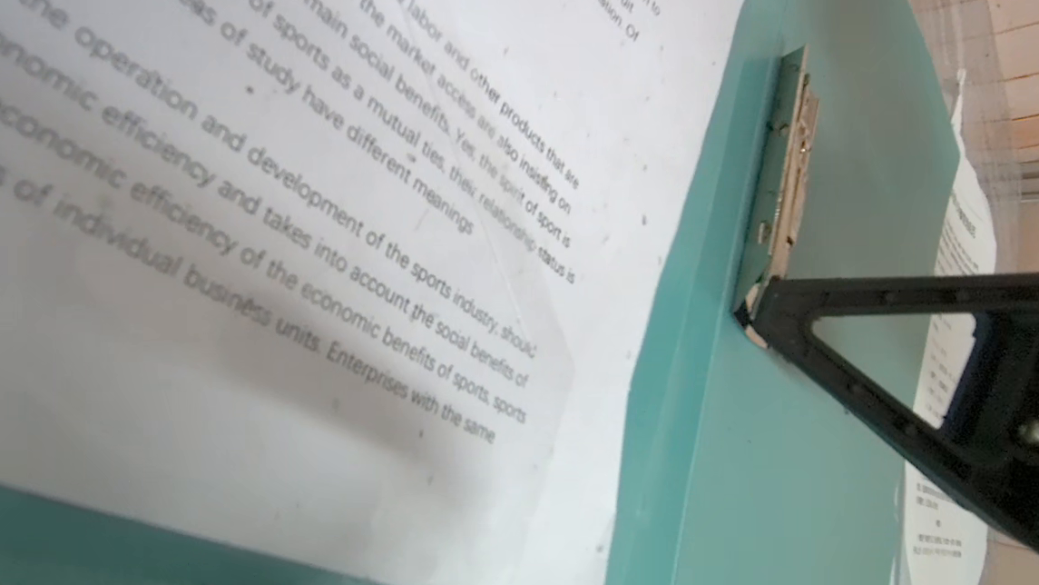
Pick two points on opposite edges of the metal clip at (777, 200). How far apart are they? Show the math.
Real span ~ 8.5 cm
Edges: (761, 288), (806, 48)
Span in the image = sqrt((806 - 761)**2 + (288 - 48)**2) = 244 px
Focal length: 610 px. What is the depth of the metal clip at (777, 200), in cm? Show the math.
Depth = focal length * real span / span in the image = 610 * 8.5 / 244 = 21.2 cm
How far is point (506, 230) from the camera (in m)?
0.12
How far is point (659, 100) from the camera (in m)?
0.16
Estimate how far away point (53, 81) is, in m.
0.07
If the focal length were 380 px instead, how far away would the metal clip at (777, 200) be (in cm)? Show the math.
Depth = focal length * real span / span in the image = 380 * 8.5 / 244 = 13.2 cm
